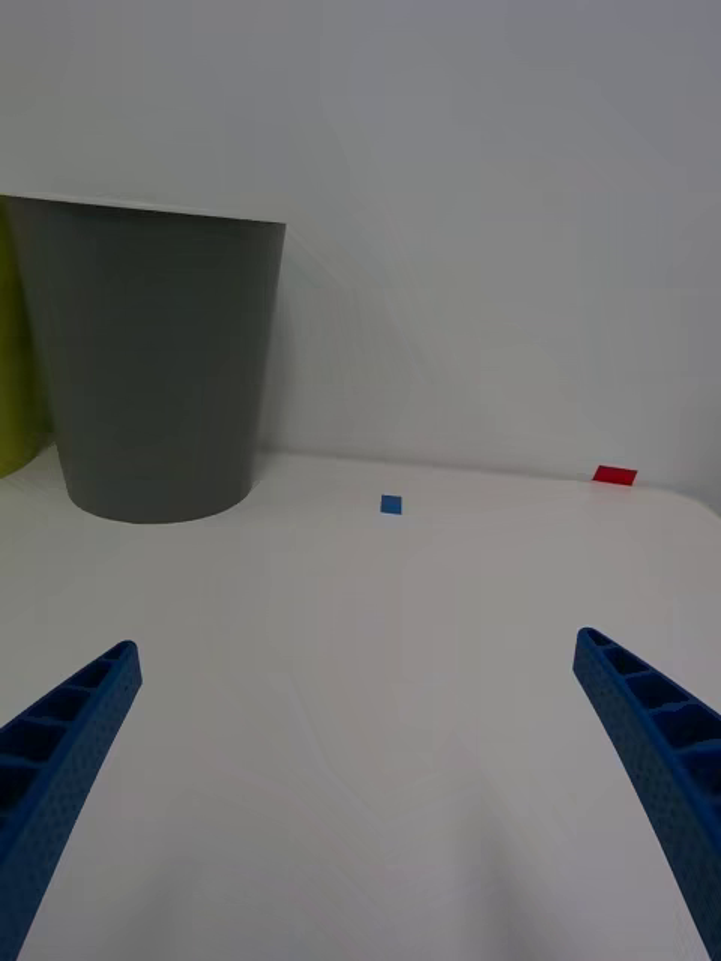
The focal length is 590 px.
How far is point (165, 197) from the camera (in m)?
0.534
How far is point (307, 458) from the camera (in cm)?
62.2
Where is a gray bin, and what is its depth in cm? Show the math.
Position in the image: (153, 362)
Opposite edges: (39, 356), (263, 378)
Size in the image = √((263 - 39)² + (378 - 356)²) = 225 px
Physical size ≈ 16.5 cm
Distance from the camera = focal length × physical size / size in the image = 590 × 16.5 / 225 = 43.3 cm
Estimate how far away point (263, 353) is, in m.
0.477
